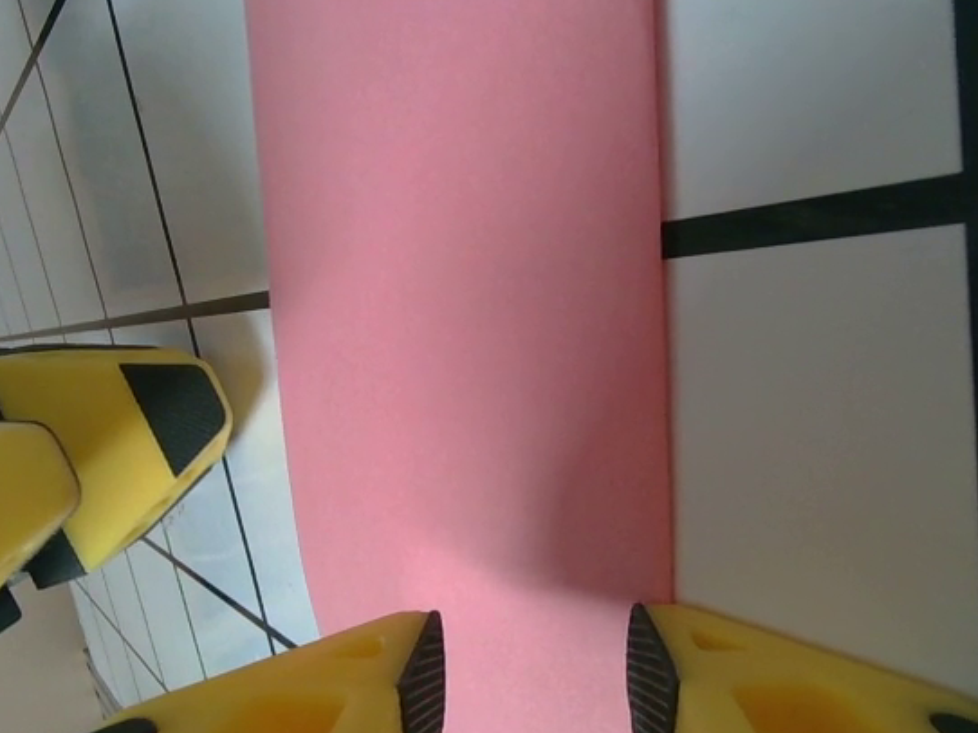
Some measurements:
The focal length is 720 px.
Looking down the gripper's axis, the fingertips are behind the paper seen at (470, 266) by 1.2 inches.
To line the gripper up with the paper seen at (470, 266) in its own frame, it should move 0.4 inches to the left and 1.6 inches up.
